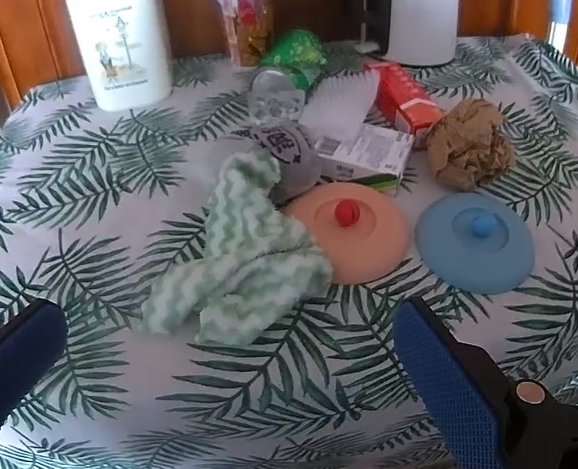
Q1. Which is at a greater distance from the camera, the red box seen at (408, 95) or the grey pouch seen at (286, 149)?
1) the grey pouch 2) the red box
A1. 2) the red box

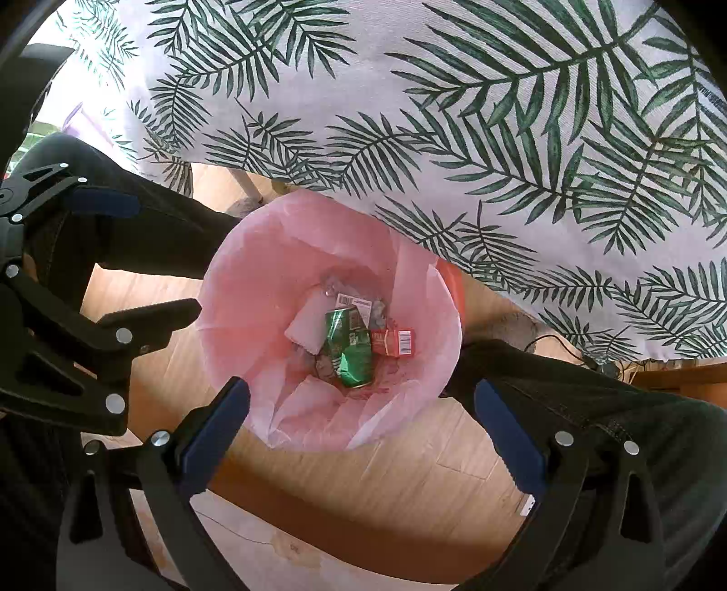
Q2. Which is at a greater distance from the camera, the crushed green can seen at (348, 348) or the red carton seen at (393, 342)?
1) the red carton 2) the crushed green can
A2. 2) the crushed green can

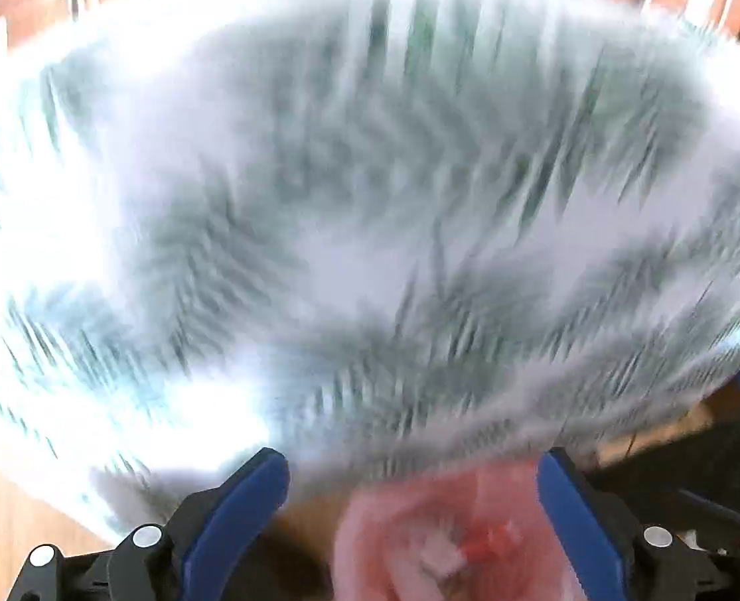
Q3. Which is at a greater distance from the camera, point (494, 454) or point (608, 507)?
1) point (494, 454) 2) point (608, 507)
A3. 1) point (494, 454)

